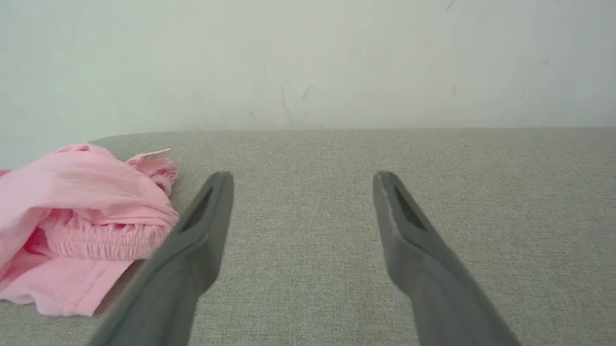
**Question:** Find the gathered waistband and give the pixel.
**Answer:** (98, 243)

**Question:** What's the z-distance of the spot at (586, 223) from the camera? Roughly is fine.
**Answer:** approx. 288 millimeters

